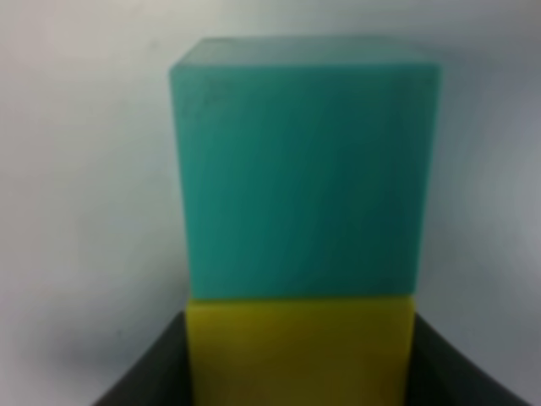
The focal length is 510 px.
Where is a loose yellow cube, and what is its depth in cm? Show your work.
Pixel: (300, 347)
Edges: (189, 351), (410, 351)
Apparent span = 410 - 189 = 221 px
Physical span ≈ 4.5 cm
Depth = focal length · physical span / apparent span = 510 · 4.5 / 221 = 10.4 cm
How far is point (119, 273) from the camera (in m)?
0.13
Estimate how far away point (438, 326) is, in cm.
14.0
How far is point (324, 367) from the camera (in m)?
0.10
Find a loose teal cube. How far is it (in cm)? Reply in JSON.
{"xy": [304, 169], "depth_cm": 8.7}
